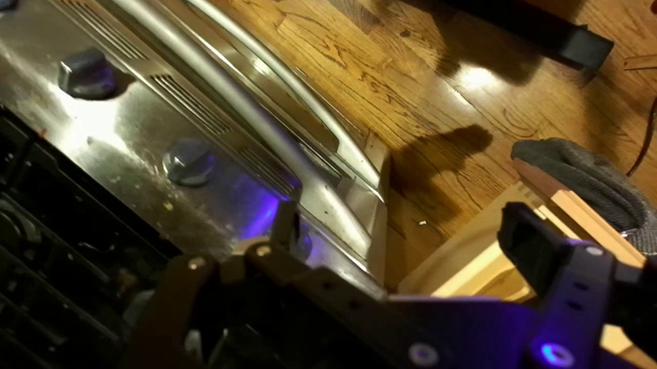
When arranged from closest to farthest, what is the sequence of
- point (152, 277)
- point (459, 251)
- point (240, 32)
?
1. point (152, 277)
2. point (459, 251)
3. point (240, 32)

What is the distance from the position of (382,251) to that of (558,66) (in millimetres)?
1002

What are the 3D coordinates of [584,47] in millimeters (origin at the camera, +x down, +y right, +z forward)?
(-384, 705, 1045)

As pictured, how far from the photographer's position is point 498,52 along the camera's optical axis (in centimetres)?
113.7

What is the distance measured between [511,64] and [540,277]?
1.19m

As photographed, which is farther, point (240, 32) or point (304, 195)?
point (240, 32)

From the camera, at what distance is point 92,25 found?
0.40 meters

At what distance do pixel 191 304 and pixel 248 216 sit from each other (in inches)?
10.81

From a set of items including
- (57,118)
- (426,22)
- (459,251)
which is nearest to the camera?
(57,118)

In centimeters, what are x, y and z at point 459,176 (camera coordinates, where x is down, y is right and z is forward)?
(-3.2, 43.1, 125.9)

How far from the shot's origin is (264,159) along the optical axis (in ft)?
1.43

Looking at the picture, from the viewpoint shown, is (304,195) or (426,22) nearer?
(304,195)

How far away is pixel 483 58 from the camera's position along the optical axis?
114.7 cm

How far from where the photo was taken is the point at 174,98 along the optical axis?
39.9 centimetres

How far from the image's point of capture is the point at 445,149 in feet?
4.07

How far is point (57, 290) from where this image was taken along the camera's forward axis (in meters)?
0.44

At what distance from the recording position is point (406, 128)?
1.23 metres

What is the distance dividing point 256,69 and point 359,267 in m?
0.55

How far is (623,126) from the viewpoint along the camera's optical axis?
3.743 feet

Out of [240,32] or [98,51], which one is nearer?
[98,51]

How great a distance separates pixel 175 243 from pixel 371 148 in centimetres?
73.1

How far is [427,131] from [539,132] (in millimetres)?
343

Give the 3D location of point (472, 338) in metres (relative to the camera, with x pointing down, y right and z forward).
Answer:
(0.034, 0.031, 0.083)
